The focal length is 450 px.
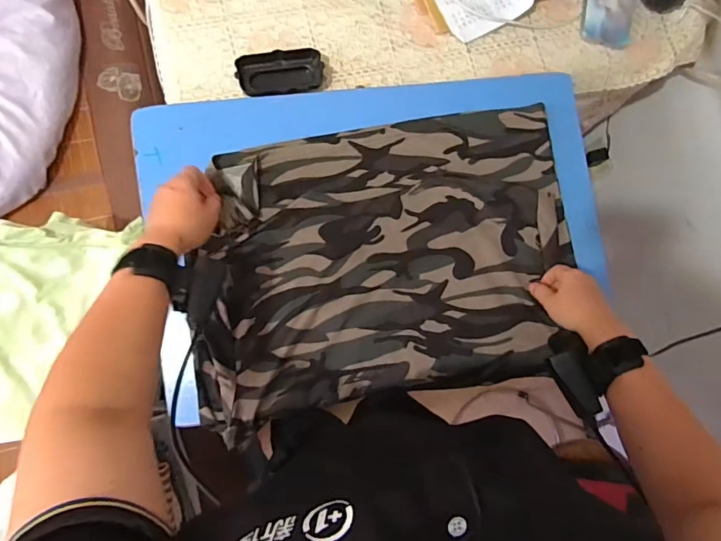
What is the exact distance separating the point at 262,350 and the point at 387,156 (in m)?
0.298

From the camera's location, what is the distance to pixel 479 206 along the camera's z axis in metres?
0.605

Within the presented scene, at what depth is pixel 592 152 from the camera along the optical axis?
1025 mm

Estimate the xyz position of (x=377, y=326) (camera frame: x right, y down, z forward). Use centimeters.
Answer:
(2.2, 7.2, 58.3)

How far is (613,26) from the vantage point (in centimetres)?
66.7

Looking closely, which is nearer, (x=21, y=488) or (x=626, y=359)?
(x=21, y=488)

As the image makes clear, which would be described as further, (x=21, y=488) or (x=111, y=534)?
(x=21, y=488)

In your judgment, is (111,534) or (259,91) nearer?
(111,534)

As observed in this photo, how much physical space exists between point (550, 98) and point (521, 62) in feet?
0.243

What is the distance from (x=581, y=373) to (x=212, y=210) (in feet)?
1.446

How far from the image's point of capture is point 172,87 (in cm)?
61.6

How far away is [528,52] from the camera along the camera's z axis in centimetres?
66.4

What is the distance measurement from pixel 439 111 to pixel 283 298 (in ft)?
1.081

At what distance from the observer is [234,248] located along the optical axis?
1.856 ft

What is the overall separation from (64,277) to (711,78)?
109.3 centimetres

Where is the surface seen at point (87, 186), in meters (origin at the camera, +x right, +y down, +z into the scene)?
(-0.533, -0.164, 0.920)

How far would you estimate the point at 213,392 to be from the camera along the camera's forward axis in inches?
22.15

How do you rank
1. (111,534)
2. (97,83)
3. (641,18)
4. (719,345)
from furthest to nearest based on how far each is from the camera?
(97,83) > (719,345) > (641,18) > (111,534)

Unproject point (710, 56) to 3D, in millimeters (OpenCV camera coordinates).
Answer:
(583, -355, 717)

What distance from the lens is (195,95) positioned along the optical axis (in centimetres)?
61.4

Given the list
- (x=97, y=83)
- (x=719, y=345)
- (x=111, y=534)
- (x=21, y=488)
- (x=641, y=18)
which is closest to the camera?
(x=111, y=534)

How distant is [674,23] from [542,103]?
28.2cm

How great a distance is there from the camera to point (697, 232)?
82.5 centimetres
